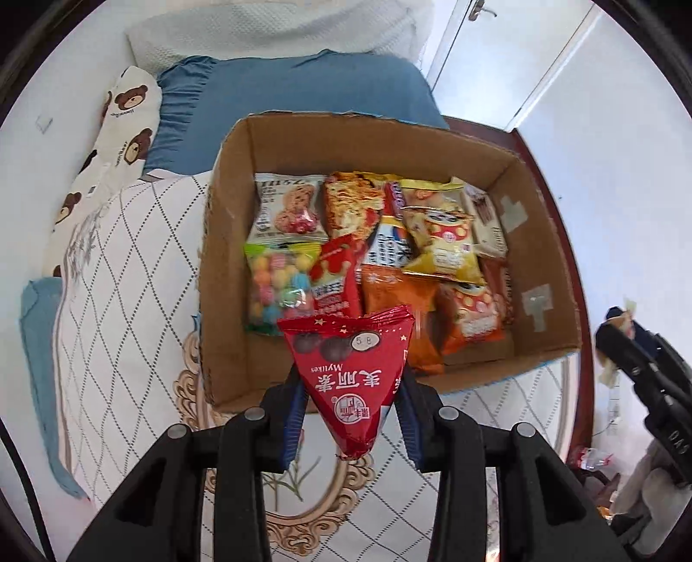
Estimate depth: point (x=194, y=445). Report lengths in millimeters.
64 millimeters
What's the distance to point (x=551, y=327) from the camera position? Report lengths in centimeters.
23.6 centimeters
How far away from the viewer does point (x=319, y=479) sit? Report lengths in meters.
0.242 meters
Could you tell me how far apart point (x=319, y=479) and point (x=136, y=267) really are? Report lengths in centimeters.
33.4 centimeters
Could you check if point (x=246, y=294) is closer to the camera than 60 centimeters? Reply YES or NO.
YES
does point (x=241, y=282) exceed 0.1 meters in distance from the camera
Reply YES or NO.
YES
